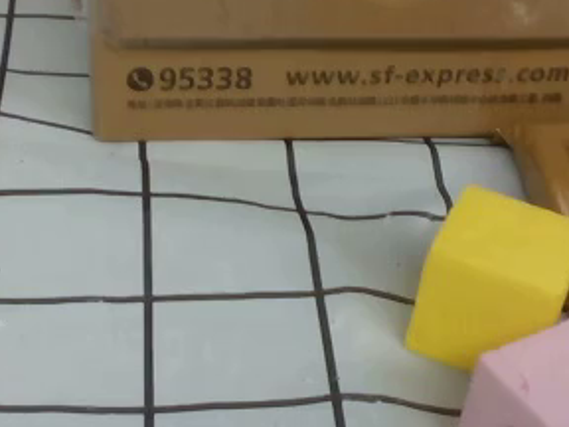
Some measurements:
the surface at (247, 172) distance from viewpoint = 38 cm.
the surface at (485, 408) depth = 29 cm.
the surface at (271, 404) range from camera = 31 cm.
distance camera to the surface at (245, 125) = 39 cm.
